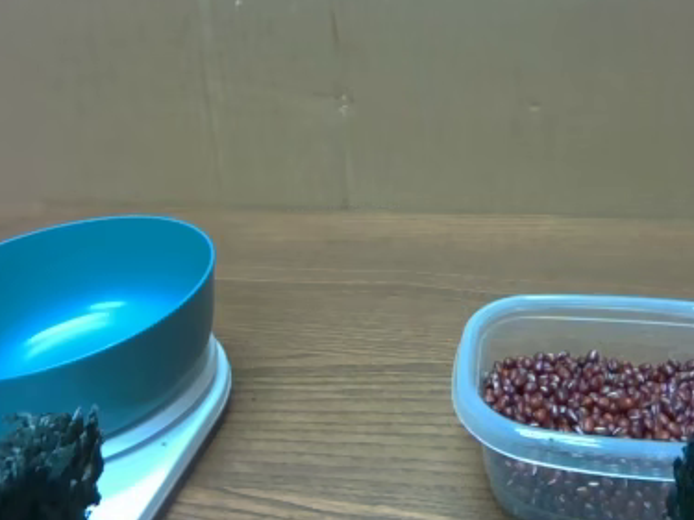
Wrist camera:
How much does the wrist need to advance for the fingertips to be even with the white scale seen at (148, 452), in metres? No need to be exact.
Approx. 0.16 metres.
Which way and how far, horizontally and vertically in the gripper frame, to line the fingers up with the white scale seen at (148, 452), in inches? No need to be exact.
Aligning the claw with the white scale seen at (148, 452) in gripper coordinates takes 5 inches left and 7 inches down.
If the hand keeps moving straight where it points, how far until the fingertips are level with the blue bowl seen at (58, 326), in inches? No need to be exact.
The blue bowl seen at (58, 326) is 10 inches ahead.
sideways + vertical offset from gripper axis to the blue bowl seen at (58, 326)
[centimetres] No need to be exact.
The alignment correction needed for the blue bowl seen at (58, 326) in the tool frame is 22 centimetres left and 15 centimetres down.
